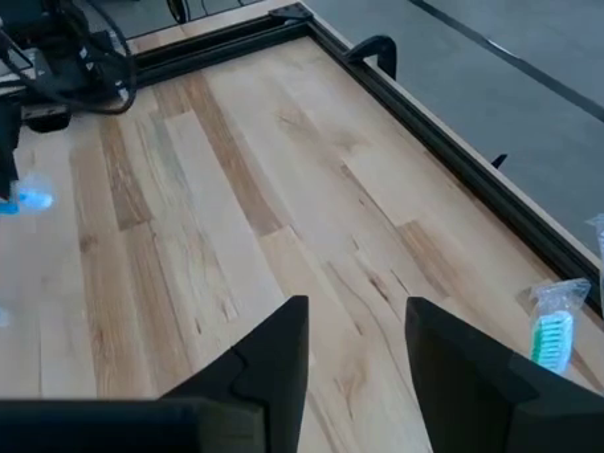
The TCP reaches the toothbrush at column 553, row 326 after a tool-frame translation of 9.3cm to the right, 4.6cm down and 6.7cm forward.
